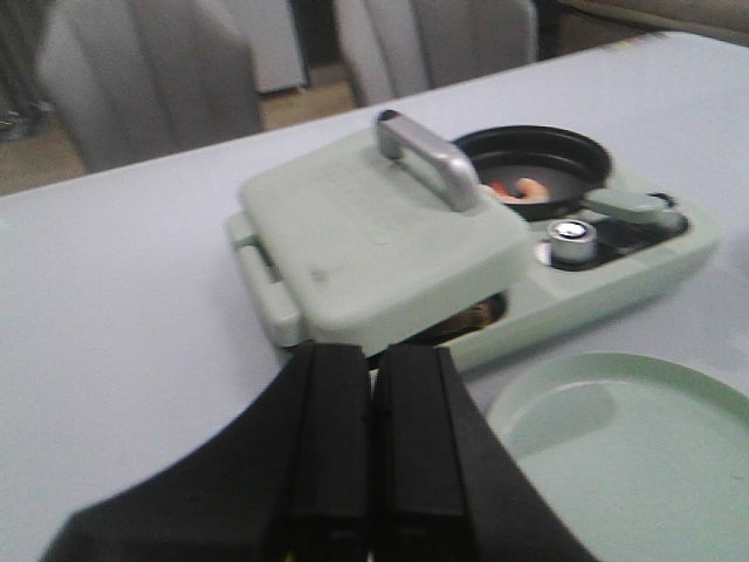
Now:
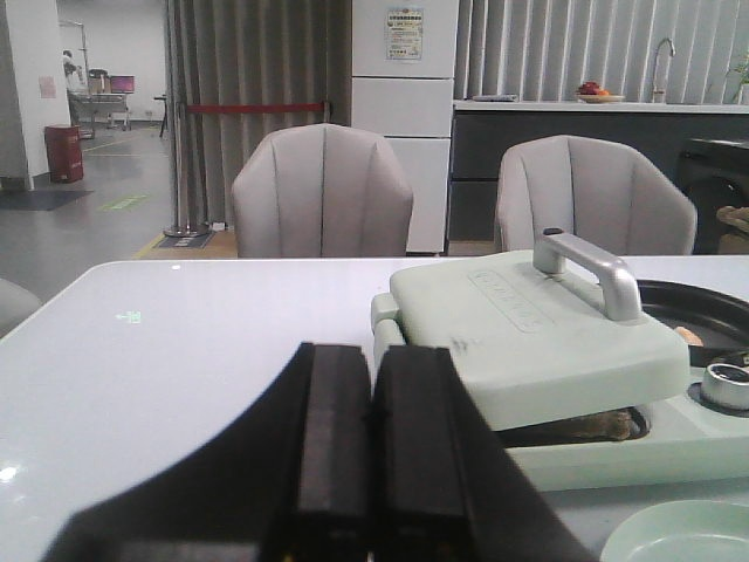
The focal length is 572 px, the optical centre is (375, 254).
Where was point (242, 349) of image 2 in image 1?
[99, 298]
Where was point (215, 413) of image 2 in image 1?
[88, 387]
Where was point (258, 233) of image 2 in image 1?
[90, 122]
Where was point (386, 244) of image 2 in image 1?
[237, 107]
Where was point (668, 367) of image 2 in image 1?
[510, 254]
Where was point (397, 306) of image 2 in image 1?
[252, 229]
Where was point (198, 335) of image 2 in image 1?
[44, 293]
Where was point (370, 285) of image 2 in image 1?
[229, 179]
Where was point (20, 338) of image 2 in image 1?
out of view
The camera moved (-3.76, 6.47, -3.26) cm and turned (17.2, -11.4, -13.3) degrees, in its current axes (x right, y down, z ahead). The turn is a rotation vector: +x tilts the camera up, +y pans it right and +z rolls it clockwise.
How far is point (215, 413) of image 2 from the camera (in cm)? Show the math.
In image 1: (88, 387)
Lens distortion: small
With the camera's turn undone = (88, 387) rotated by (-17.2, 11.4, 13.3) degrees = (155, 504)
Disparity in y = 504 - 413 = 91 px
Pixels from centre = 504 - 254 = 250 px
Depth = (focal length * move down - pixels from centre * move ahead) / disparity = (572 * 6.47 - 250 * (-3.26)) / 91 = (3700.84 - (-815)) / 91 = 4515.84 / 91 = 49.6 cm
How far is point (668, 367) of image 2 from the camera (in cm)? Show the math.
In image 1: (510, 254)
Lens distortion: small
With the camera's turn undone = (510, 254) rotated by (-17.2, 11.4, 13.3) degrees = (624, 487)
Disparity in y = 487 - 367 = 120 px
Pixels from centre = 487 - 254 = 233 px
Depth = (focal length * move down - pixels from centre * move ahead) / disparity = (572 * 6.47 - 233 * (-3.26)) / 120 = (3700.84 - (-759.58)) / 120 = 4460.42 / 120 = 37.2 cm
